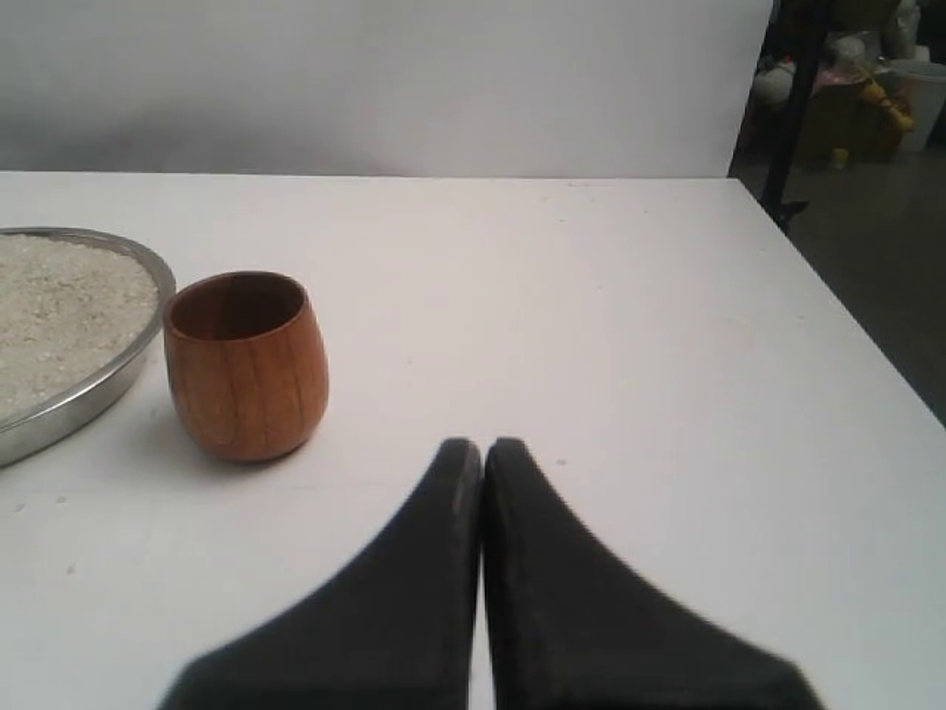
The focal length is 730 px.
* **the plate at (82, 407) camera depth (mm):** 364
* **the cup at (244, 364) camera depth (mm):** 325
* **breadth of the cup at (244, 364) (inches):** 2.8
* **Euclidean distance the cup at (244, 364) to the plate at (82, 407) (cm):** 10.3
